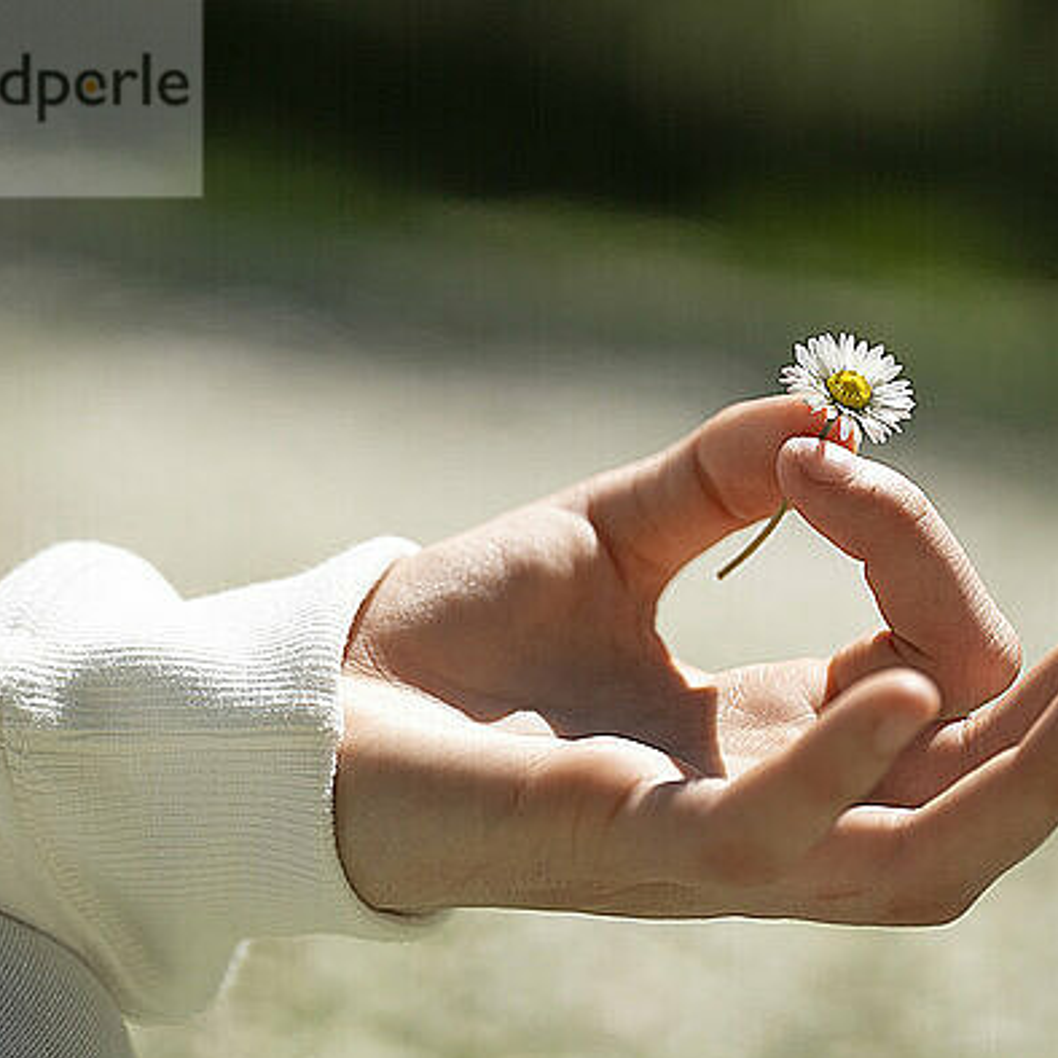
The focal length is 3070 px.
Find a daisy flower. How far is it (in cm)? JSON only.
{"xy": [841, 401], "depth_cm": 54.5}
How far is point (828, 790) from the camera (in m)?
0.442
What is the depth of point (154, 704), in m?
0.523
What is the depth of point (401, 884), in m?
0.519
